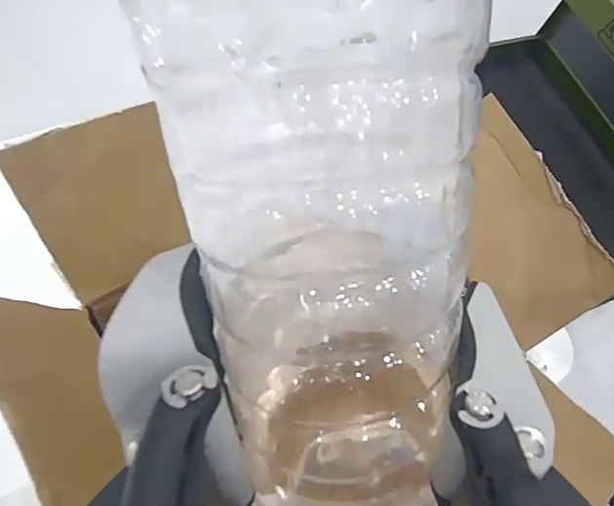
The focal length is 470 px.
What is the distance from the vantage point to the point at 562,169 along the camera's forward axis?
1055mm

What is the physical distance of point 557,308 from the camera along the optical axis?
39.6 cm

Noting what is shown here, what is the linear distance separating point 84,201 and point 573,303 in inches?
15.70

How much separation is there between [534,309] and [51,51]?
1.485 m

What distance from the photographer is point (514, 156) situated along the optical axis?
43.2 centimetres

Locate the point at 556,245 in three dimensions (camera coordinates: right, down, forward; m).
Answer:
(0.227, -0.008, 0.408)

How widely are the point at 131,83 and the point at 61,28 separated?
268 mm

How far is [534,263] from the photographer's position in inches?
16.08

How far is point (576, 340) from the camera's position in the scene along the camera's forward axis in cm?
136.6

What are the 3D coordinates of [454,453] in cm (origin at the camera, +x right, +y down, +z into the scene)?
(2.9, 4.0, 8.7)

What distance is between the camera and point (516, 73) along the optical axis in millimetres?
1157

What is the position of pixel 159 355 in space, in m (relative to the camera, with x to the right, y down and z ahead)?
(-0.032, 0.023, 0.102)

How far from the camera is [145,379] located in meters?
0.100

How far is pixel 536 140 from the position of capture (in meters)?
1.068

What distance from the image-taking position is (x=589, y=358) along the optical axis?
1.343 m

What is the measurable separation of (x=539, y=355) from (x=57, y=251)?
582mm
